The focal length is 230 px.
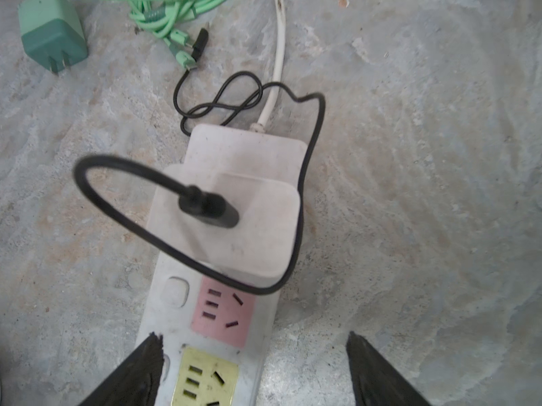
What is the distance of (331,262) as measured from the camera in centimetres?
15.8

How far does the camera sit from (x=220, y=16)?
202 mm

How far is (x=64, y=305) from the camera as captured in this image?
0.167 meters

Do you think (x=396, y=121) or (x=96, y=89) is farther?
(x=96, y=89)

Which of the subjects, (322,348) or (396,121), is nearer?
(322,348)

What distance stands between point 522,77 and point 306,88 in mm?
139

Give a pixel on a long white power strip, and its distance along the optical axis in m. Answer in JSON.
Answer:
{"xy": [159, 316], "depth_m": 0.130}

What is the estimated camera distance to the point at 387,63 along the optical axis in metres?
0.181

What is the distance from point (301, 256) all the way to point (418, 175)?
95 millimetres

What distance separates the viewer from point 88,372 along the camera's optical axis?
156 mm

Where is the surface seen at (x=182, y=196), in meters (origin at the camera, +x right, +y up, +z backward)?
(-0.031, 0.002, -0.078)

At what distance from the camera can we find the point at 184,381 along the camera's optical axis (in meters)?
0.122

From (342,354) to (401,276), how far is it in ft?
0.199

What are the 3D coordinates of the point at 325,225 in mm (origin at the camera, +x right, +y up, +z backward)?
(37, -16, -163)

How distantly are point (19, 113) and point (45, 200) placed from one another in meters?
0.090

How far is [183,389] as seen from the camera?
12.1 cm

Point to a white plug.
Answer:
(259, 233)

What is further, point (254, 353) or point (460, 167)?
point (460, 167)

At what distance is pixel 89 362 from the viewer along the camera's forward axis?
157mm
